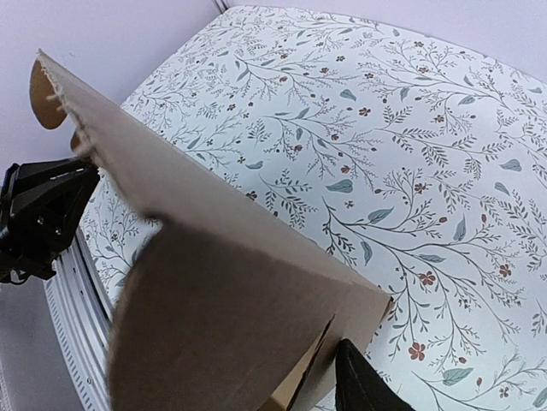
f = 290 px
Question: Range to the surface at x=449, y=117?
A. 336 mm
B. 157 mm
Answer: A

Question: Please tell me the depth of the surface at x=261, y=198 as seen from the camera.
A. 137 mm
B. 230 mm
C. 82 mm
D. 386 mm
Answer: D

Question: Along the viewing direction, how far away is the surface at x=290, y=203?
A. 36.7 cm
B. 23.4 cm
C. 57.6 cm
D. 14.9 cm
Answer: A

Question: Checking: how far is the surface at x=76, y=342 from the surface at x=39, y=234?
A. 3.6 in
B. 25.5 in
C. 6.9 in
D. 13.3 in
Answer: D

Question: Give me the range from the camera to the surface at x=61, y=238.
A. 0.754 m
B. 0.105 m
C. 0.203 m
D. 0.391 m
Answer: C

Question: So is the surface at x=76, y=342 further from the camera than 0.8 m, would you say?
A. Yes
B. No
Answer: B

